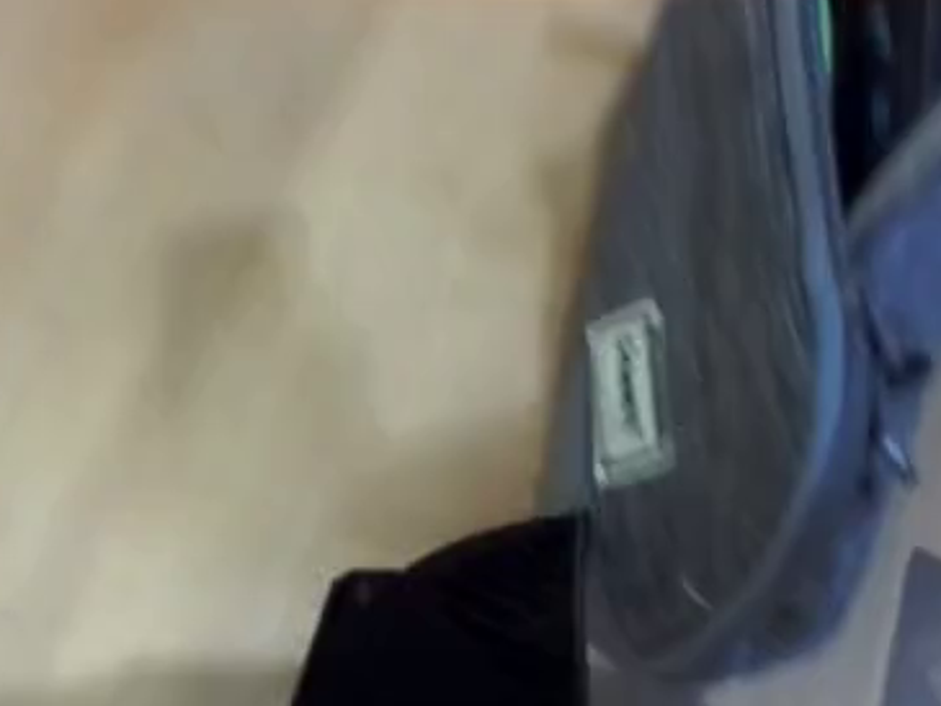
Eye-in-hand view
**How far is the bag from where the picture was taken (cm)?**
17.3

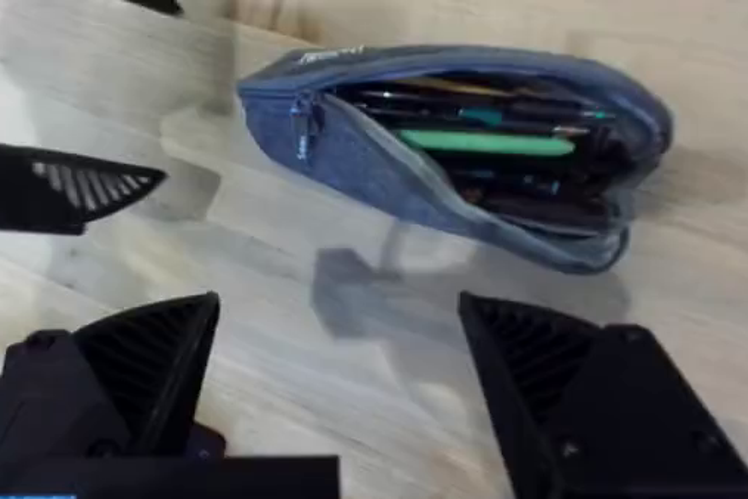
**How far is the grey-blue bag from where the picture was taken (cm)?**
29.0

